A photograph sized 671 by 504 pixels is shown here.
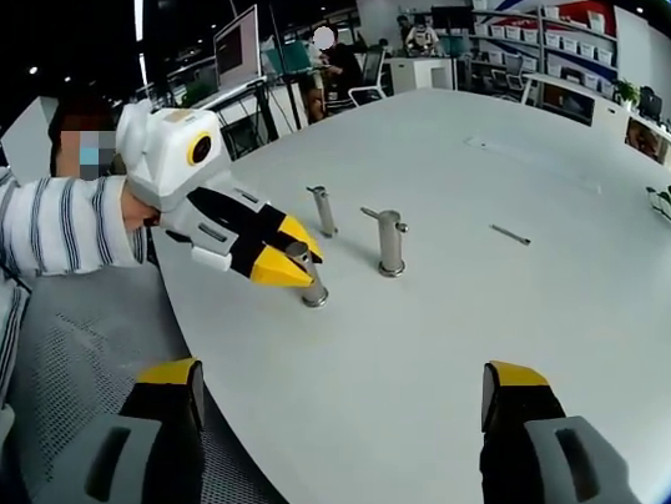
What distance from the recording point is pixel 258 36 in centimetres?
53.0

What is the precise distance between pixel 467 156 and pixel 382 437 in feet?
1.487

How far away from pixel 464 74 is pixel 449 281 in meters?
5.307

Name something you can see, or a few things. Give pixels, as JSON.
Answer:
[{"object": "held pin", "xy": [313, 290]}]

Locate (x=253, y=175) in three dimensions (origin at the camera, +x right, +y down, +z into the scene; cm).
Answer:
(-16.8, -15.8, 51.2)

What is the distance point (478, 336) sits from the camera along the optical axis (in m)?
0.189

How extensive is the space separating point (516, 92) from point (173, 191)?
497.8cm

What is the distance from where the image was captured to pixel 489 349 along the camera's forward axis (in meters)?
0.177

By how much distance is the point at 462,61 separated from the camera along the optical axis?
3502mm

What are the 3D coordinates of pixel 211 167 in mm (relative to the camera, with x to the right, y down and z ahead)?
(-105, -71, 198)

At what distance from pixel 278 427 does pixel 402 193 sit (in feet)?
1.047

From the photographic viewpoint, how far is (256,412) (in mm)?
176

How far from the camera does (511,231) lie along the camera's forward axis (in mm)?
265

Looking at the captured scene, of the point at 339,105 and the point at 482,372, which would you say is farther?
the point at 339,105

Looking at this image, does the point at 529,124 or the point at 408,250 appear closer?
the point at 408,250

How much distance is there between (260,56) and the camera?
56.7 cm

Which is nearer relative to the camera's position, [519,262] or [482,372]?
[482,372]

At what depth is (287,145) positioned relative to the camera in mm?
614
